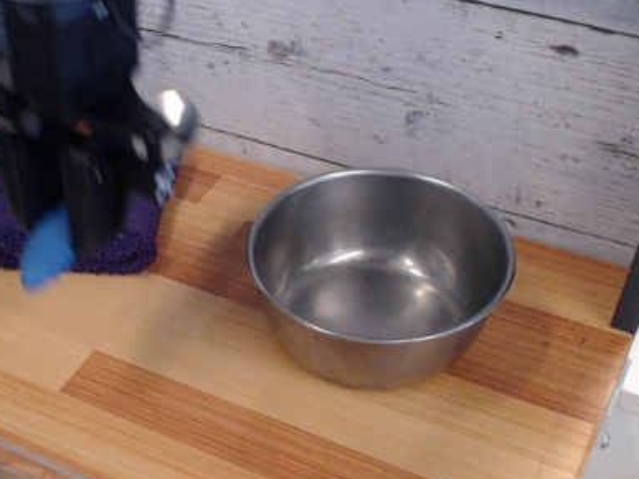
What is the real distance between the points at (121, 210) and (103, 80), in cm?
5.8
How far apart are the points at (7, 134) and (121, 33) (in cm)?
6.0
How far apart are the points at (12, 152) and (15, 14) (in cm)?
6.1
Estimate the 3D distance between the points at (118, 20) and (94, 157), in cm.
5.2
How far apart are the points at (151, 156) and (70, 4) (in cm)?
6.1
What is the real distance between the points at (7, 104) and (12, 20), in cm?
4.5
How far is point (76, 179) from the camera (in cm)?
38.6
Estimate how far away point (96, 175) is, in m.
0.380
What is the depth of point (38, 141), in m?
0.402
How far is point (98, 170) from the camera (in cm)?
37.9
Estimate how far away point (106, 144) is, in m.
0.378
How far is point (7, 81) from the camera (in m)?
0.386
